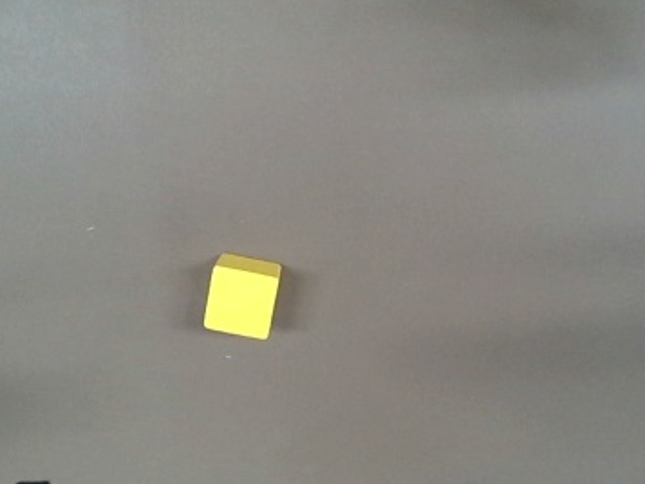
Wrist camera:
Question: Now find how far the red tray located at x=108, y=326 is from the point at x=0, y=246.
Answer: This photo doesn't show any red tray.

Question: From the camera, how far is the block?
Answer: Looks like 0.522m.

